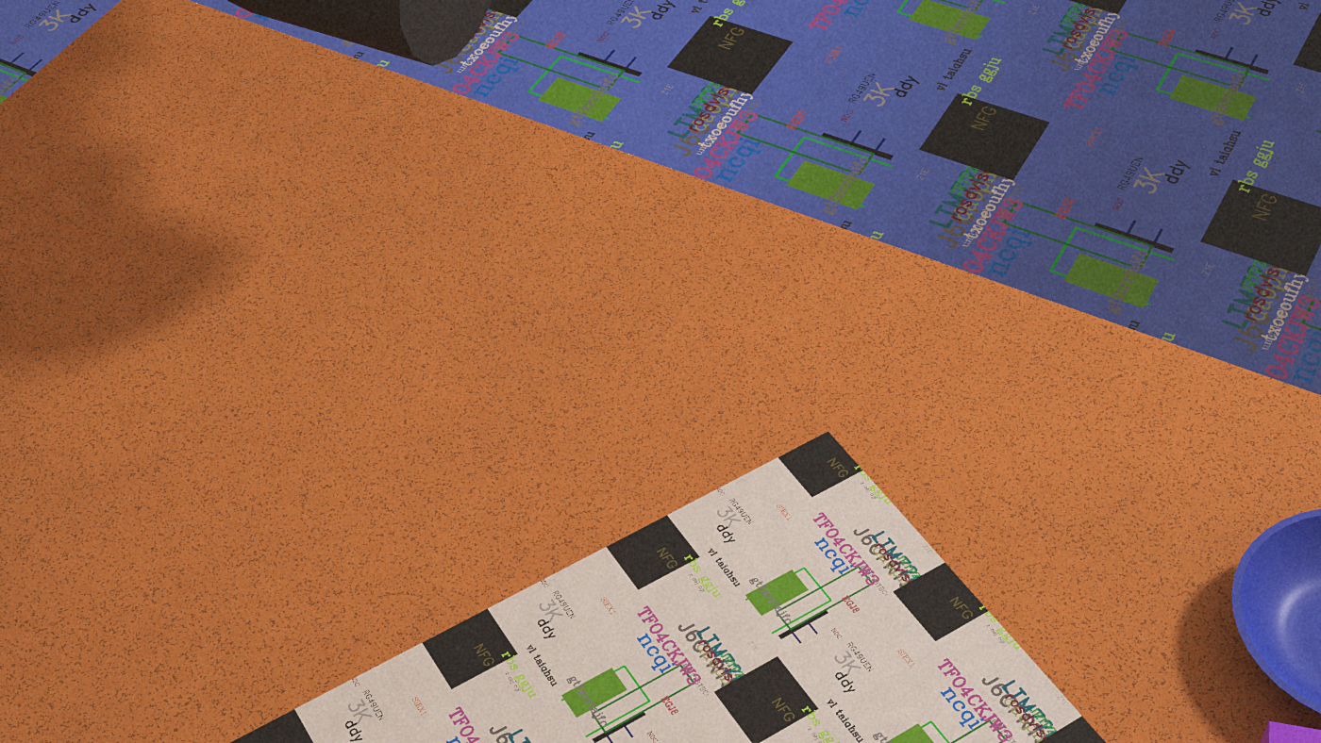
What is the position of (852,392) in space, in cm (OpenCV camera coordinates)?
(8.2, 0.9, 80.2)

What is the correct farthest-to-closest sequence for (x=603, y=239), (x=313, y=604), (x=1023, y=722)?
1. (x=603, y=239)
2. (x=313, y=604)
3. (x=1023, y=722)

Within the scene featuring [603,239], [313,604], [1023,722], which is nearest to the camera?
[1023,722]

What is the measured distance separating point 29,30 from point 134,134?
4.588 feet

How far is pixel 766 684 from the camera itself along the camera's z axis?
2.325ft

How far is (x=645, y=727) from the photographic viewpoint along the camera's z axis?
0.699m

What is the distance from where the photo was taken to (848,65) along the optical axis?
6.904 feet

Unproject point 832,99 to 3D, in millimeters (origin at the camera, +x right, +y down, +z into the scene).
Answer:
(191, -301, 2067)

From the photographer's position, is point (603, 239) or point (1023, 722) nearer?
point (1023, 722)

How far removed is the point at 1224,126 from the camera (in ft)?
6.589

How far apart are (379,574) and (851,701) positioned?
0.642ft

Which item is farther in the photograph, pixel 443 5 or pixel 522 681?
pixel 443 5

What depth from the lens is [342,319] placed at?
845 mm

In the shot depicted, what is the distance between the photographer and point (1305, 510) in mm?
750

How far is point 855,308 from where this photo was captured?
835 millimetres

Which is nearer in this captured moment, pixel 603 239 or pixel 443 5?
pixel 443 5

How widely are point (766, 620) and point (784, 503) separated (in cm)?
5.7

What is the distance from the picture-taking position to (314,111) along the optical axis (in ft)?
3.087

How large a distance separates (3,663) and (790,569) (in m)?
0.311

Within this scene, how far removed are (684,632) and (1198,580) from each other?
20.2 centimetres

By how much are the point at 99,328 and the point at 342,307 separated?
0.111 metres

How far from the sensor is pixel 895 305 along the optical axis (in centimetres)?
83.5

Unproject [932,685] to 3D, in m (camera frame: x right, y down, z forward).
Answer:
(0.103, 0.118, 0.705)
